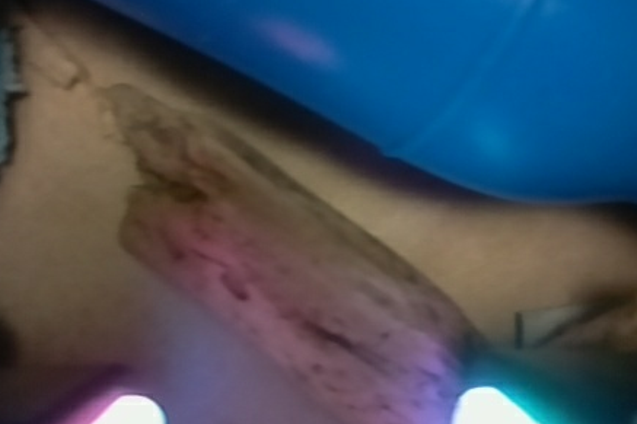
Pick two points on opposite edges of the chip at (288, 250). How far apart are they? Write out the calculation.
Real size ≈ 1.9 cm
Edges: (232, 322), (324, 204)
Size in the image = √((324 − 232)² + (322 − 204)²) = 150 px
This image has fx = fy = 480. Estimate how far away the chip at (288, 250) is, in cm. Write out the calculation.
Distance from the camera = focal length × real size ÷ size in the image = 480 × 1.9 ÷ 150 = 6.1 cm
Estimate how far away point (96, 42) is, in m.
0.065
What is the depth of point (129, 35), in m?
0.065
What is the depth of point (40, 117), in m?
0.065
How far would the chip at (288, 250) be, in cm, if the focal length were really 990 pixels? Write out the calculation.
Distance from the camera = focal length × real size ÷ size in the image = 990 × 1.9 ÷ 150 = 12.5 cm
